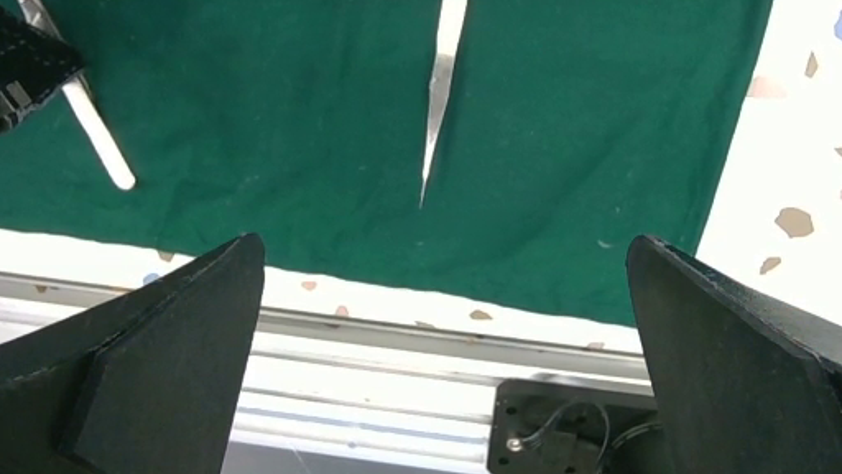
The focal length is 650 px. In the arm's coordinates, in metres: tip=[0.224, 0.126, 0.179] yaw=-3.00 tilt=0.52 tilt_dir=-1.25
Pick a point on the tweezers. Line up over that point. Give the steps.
Tweezers: at (78, 96)
Where the gripper would land: (484, 86)
Offset right in the picture: about -0.204 m
Offset up in the picture: about -0.007 m
Picture right, in the arm's axes = (cos(yaw), sin(yaw)) = (cos(-3.00), sin(-3.00)) = (-0.990, -0.141)
Picture up, in the arm's axes = (-sin(yaw), cos(yaw)) = (0.141, -0.990)
Move = offset right * picture right + offset up * picture up = -0.204 * (-0.990, -0.141) + (-0.007) * (0.141, -0.990) = (0.201, 0.036) m
Goal = tip + move = (0.224, 0.126) + (0.201, 0.036) = (0.425, 0.162) m
Distance to move = sqrt(0.201^2 + 0.036^2) = 0.204 m
Lined up to begin with (within 0.02 m)? 0.204 >= 0.02, so no
